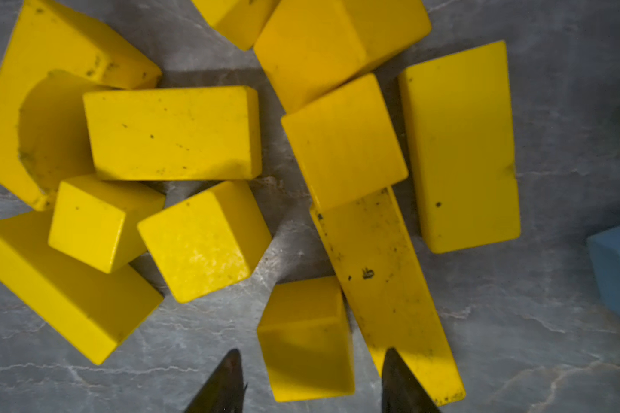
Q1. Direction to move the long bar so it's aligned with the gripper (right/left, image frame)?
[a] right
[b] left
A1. b

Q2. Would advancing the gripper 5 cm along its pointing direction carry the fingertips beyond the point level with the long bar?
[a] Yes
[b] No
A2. a

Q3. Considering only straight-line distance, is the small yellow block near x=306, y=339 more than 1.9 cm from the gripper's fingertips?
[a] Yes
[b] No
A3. b

